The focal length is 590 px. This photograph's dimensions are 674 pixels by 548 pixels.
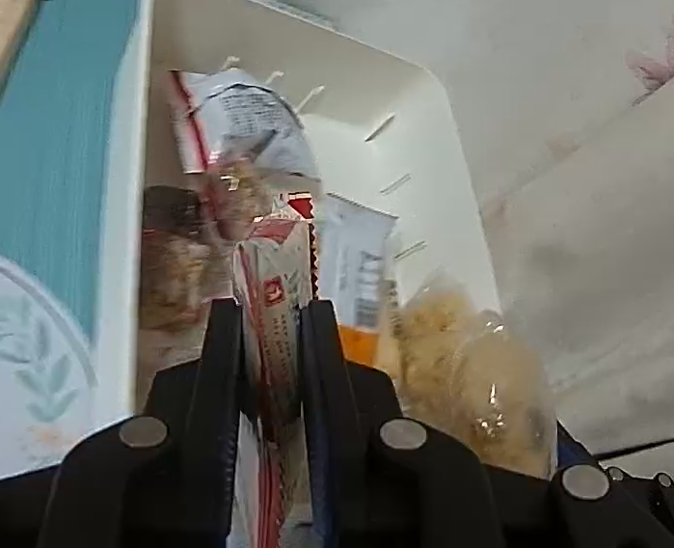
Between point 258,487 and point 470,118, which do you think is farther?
point 470,118

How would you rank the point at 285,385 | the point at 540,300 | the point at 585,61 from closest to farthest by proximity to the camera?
the point at 285,385, the point at 585,61, the point at 540,300

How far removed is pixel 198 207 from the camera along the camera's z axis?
346mm

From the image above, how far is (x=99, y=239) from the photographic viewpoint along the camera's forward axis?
33.0cm

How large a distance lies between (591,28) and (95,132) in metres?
0.326

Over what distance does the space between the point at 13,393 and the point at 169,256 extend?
0.114m

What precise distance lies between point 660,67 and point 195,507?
0.317 m

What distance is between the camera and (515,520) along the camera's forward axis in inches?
2.90

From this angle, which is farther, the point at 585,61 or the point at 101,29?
the point at 101,29

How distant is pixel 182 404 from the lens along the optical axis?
90 mm

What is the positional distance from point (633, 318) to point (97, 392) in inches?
12.15

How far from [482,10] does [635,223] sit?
0.733 ft

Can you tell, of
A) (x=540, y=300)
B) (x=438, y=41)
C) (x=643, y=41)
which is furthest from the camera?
(x=438, y=41)

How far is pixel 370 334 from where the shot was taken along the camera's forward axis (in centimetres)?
35.8

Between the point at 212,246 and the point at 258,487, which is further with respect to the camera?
the point at 212,246

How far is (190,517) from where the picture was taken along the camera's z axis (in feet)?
0.234

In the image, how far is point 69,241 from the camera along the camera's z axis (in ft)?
1.046

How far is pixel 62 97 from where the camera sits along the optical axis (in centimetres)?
34.7

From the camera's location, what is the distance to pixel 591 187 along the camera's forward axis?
317mm

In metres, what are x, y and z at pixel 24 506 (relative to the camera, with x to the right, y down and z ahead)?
(-0.040, 0.033, 0.068)

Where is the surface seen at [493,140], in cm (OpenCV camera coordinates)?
(11.1, -9.0, 40.1)

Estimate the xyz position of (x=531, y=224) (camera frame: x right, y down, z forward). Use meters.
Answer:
(0.120, -0.027, 0.353)

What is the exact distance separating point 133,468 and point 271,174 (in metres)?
0.323
